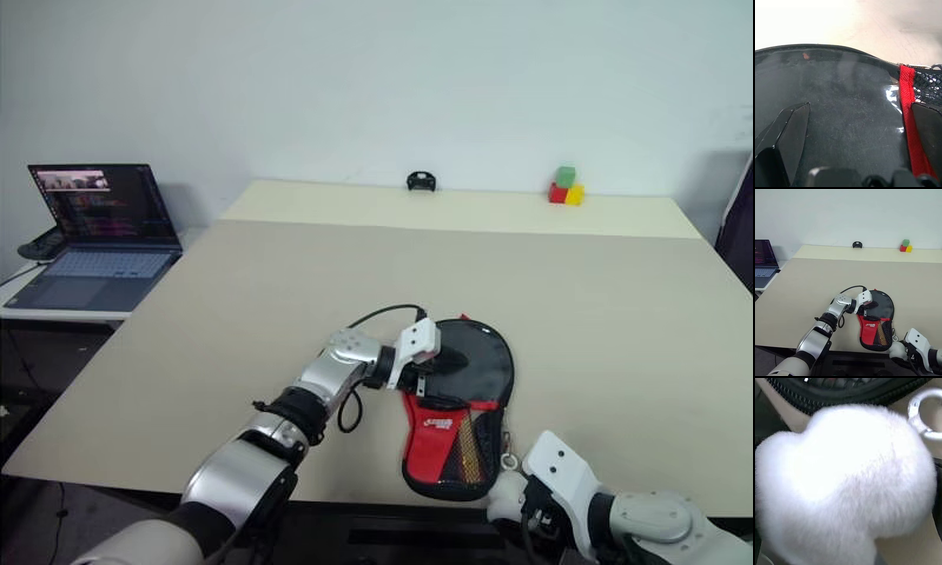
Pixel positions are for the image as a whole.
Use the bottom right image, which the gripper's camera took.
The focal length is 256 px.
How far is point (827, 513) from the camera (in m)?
0.07
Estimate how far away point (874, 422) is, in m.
0.08
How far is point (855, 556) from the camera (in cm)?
7.4
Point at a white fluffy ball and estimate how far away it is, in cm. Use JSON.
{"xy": [844, 491], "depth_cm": 7.1}
